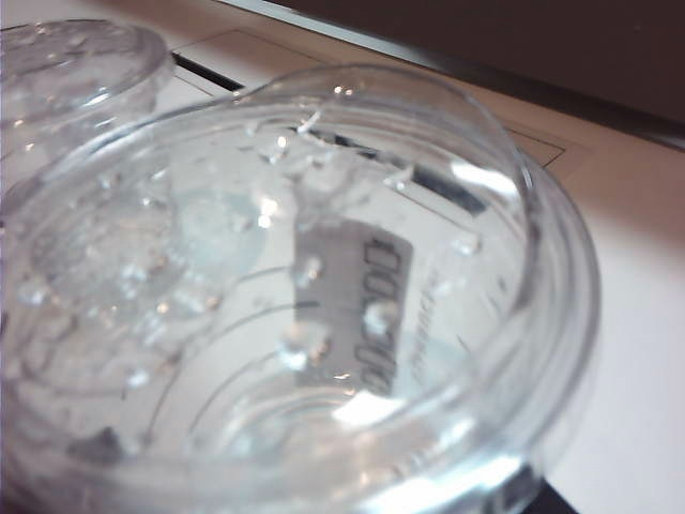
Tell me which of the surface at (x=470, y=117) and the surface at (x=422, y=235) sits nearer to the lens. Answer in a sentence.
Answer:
That would be the surface at (x=422, y=235).
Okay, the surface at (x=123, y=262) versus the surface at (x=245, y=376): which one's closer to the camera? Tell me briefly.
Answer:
Closer: the surface at (x=245, y=376)
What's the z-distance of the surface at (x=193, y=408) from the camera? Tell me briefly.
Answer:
Close to 8.8 inches.
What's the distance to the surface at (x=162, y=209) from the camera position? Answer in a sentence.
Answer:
I'd say 12.2 inches.
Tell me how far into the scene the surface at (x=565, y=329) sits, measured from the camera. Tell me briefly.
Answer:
About 9.3 inches.
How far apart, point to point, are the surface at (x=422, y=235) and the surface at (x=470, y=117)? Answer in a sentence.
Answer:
It comes to 5.2 inches.
